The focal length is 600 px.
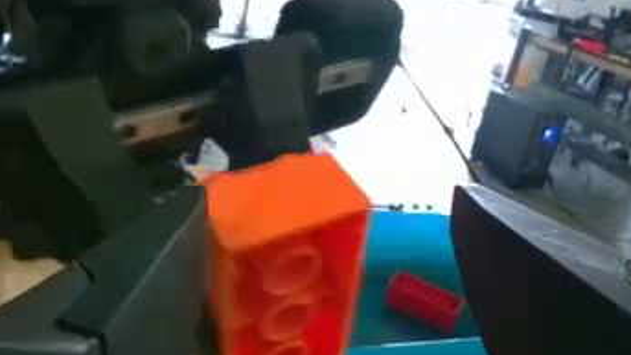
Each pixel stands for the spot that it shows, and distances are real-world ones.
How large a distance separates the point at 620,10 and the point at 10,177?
3943mm

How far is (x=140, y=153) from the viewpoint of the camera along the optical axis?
19.2 centimetres

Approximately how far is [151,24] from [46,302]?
5.20 inches

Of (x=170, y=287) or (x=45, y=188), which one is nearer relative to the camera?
(x=170, y=287)

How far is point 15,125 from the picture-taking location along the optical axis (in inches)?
5.76

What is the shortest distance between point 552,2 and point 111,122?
4.228 meters

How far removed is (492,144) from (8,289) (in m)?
3.296

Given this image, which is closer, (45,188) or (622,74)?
(45,188)

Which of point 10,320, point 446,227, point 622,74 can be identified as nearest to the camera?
point 10,320

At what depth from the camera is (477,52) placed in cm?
455.2

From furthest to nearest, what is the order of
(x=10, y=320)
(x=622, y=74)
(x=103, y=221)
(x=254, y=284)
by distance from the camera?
1. (x=622, y=74)
2. (x=103, y=221)
3. (x=254, y=284)
4. (x=10, y=320)

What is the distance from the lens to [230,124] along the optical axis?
7.72 inches

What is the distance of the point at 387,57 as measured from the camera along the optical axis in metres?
0.222

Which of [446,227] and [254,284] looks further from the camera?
[446,227]

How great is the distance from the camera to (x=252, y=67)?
0.578ft

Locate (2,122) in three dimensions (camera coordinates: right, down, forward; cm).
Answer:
(-7.8, -1.4, 14.6)

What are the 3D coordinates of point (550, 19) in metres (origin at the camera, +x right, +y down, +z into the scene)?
(1.487, -1.005, 3.774)

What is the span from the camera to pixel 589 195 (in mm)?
3443

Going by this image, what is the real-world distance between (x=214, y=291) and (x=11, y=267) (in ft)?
1.419

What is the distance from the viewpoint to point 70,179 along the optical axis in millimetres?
145

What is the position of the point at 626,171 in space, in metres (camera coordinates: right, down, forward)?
(1.666, -0.037, 3.298)

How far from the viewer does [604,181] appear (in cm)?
364.7

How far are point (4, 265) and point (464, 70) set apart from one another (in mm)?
4275
